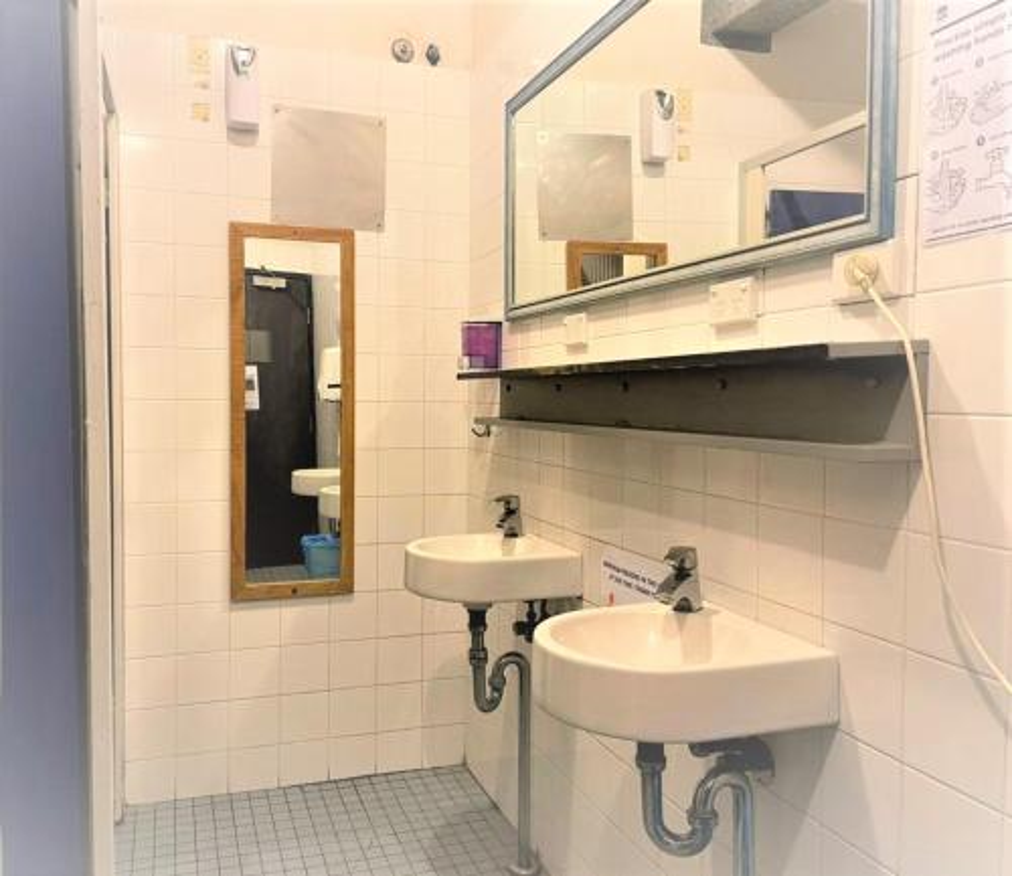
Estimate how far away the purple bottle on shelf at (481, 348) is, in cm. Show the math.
Edge pixels: (480, 320), (480, 370)
Actual size ≈ 15.1 cm
Size in pixels = 370 − 320 = 50 px
Focal length ≈ 880 px
Depth = focal length × actual size ÷ size in pixels = 880 × 15.1 ÷ 50 = 265.8 cm
